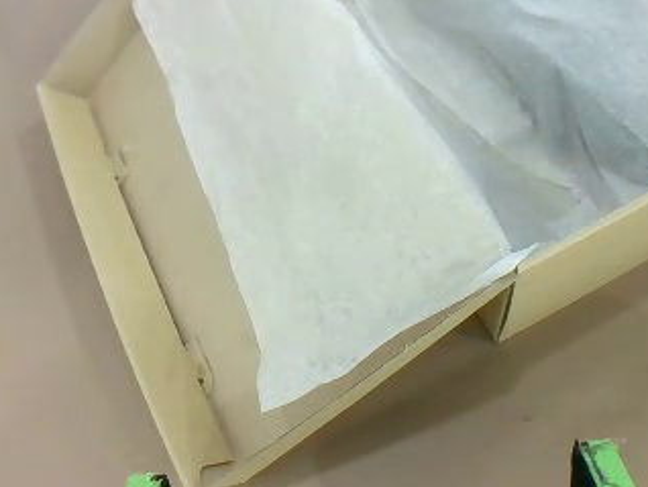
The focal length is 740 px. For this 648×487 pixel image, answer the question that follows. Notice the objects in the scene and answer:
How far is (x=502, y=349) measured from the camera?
0.443m

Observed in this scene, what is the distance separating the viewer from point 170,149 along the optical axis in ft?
1.652

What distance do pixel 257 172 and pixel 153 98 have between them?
0.130 meters

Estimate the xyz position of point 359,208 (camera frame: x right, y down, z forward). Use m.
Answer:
(0.019, -0.019, 0.391)

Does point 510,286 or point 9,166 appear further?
point 9,166

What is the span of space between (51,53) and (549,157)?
424 millimetres

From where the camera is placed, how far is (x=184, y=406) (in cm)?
43.3

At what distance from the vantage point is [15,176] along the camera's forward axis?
553 millimetres

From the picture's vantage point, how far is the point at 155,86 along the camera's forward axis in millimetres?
521

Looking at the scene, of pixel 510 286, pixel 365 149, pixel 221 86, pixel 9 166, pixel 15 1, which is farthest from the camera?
pixel 15 1

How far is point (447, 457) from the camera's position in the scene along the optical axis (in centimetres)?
42.0

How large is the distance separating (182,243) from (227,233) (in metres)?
0.052

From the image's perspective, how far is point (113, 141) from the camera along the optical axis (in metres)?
0.543

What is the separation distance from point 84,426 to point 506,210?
1.034 ft

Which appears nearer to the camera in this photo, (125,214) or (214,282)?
(214,282)

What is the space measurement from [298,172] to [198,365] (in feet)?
0.468

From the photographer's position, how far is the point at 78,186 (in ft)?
1.621

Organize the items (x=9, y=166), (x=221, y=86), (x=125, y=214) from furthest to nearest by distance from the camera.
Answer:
(x=9, y=166), (x=125, y=214), (x=221, y=86)

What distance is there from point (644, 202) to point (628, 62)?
89 mm

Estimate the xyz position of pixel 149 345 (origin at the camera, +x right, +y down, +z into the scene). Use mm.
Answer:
(-109, 62, 446)

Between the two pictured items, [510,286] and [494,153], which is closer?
[510,286]

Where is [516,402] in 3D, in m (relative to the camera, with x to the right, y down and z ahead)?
(0.116, 0.096, 0.428)

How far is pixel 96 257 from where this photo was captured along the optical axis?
461 millimetres
